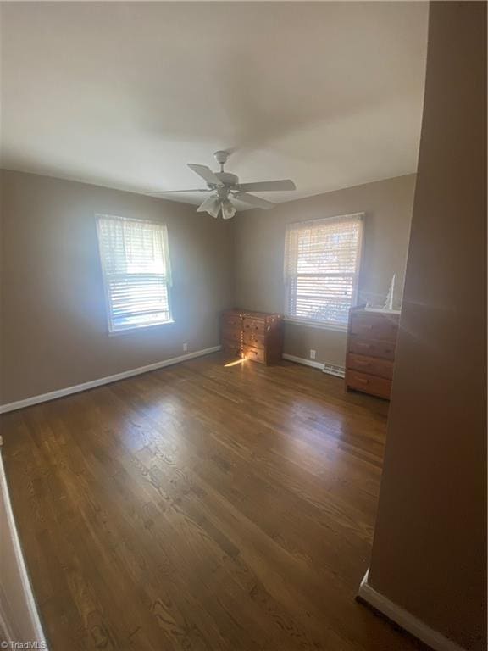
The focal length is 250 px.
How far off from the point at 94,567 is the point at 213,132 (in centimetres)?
278

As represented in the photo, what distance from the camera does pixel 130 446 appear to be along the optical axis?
85.9 inches

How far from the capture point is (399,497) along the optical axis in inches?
39.5

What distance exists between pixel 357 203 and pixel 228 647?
3814 mm

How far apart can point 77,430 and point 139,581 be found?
5.32 ft

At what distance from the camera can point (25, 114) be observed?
5.41ft

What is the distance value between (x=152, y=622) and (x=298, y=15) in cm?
262

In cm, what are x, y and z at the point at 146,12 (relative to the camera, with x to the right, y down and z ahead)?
(-39, -126, 101)

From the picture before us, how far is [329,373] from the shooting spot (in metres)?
3.60

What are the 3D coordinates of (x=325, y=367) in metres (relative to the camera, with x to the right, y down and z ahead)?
(1.19, 0.61, 3.66)

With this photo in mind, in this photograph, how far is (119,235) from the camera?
3.26 m

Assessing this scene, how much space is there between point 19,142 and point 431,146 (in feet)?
9.27

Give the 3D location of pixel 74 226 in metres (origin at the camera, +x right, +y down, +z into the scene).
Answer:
(-1.96, -1.15, 2.91)

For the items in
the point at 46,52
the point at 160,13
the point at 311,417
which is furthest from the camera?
the point at 311,417

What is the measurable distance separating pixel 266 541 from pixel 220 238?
409cm

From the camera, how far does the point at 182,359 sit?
4.15m

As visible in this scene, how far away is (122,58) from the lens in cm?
123

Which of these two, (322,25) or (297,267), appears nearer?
(322,25)

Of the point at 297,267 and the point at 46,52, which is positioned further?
the point at 297,267

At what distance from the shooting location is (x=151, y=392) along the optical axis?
10.4 ft

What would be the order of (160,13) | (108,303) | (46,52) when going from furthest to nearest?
(108,303)
(46,52)
(160,13)

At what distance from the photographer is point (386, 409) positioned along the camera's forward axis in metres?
2.70

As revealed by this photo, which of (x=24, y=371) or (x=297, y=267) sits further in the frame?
(x=297, y=267)
